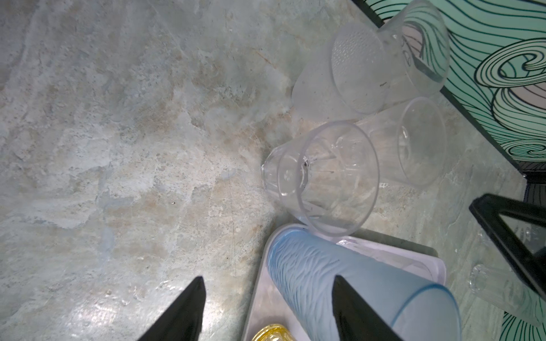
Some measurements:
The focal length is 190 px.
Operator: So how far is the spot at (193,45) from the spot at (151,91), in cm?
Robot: Approx. 5.9 cm.
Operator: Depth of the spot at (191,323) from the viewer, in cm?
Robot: Approx. 7.6 cm.
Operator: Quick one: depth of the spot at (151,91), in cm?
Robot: Approx. 17.2 cm.
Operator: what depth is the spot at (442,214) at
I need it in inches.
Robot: Approx. 14.8 in.
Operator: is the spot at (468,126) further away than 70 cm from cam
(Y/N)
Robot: N.
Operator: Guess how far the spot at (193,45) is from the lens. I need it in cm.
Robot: Approx. 18.5 cm.
